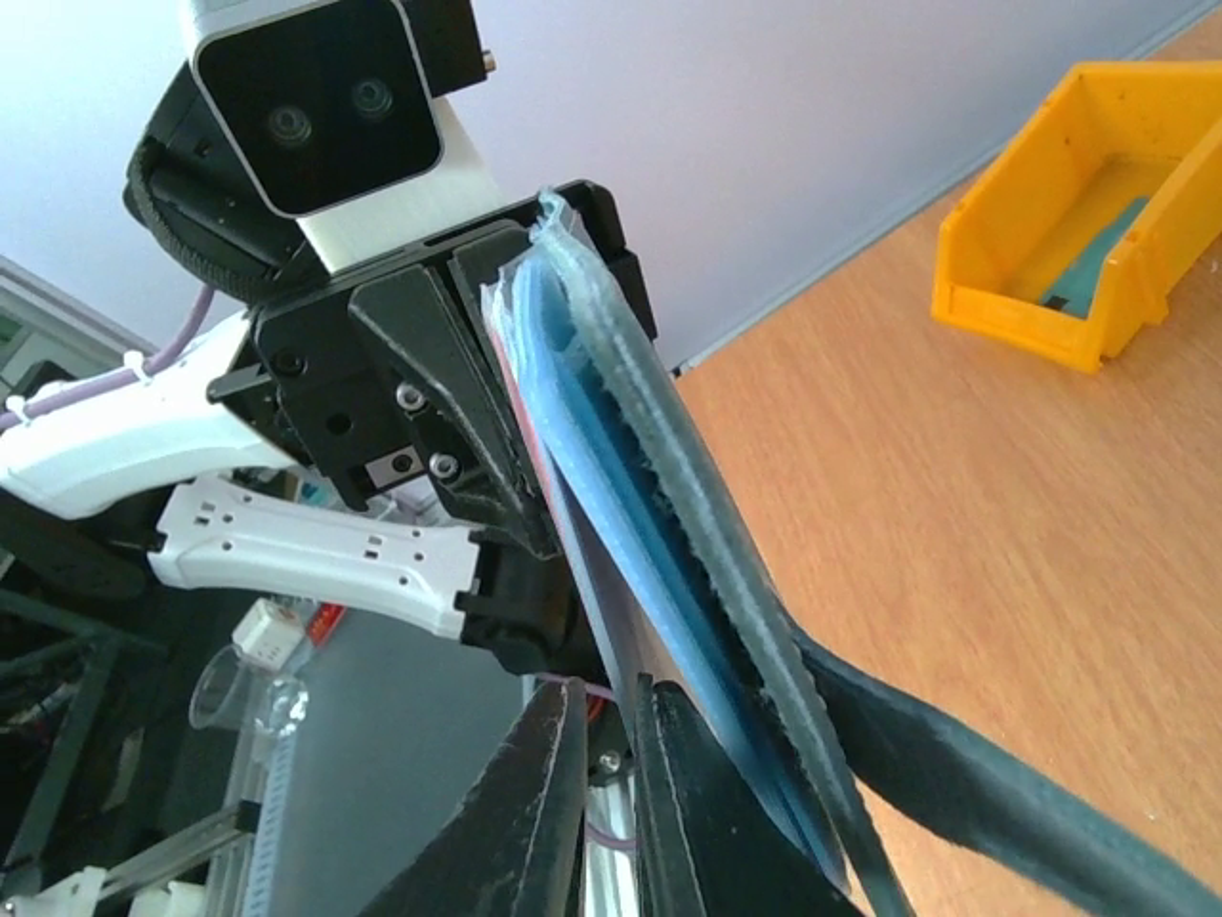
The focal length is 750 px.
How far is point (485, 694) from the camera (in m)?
0.657
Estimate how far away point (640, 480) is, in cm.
8.6
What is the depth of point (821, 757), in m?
0.083
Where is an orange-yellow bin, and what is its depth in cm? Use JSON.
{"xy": [1127, 132], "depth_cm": 49.2}
